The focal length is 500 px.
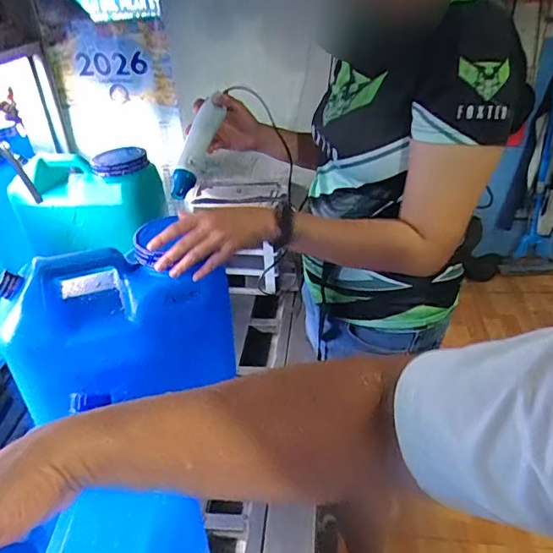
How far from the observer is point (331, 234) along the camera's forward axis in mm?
705

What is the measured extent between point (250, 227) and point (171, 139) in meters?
0.844

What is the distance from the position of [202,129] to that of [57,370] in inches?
18.17

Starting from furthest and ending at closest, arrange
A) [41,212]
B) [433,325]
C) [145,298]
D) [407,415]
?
[41,212] → [433,325] → [145,298] → [407,415]

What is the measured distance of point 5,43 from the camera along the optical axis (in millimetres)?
1318

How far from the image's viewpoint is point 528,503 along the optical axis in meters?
0.258

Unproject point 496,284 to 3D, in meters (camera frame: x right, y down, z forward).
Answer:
(1.198, 0.044, 2.719)

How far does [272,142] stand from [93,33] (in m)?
0.679

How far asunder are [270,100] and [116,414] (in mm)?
1119

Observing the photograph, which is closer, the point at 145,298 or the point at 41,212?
the point at 145,298

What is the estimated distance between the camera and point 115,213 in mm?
1115

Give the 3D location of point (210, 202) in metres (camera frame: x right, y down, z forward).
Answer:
(-0.175, -0.198, 1.334)

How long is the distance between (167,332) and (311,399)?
1.479 ft

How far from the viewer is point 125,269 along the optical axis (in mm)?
753

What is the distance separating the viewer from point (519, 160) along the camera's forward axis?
2296mm

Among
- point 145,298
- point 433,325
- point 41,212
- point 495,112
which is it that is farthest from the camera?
point 41,212

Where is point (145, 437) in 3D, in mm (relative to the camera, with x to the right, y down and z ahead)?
(-82, 100, 310)

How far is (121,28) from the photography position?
131.0 cm

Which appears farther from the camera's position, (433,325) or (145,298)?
(433,325)

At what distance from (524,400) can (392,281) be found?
57.5 centimetres

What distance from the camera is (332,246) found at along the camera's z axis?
720mm

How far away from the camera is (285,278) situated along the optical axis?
134.9 centimetres

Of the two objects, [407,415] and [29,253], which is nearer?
[407,415]
